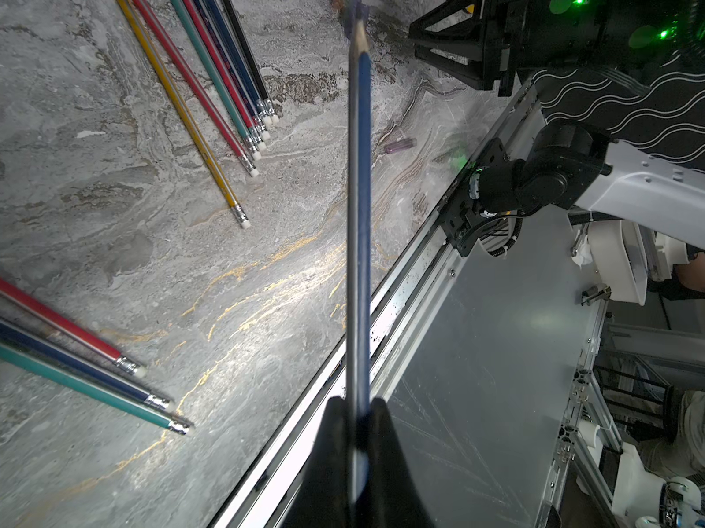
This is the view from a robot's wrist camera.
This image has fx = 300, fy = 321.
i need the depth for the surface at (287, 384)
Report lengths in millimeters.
The depth is 266 mm.
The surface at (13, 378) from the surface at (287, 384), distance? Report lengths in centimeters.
Around 16.6 cm, point to point.
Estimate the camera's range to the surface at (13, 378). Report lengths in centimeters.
Approximately 17.5 cm.
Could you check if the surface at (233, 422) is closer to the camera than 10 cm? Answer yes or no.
No.
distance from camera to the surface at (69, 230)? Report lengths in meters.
That's 0.187 m.
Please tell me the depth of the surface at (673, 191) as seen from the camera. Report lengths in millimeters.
Estimated at 277 mm.
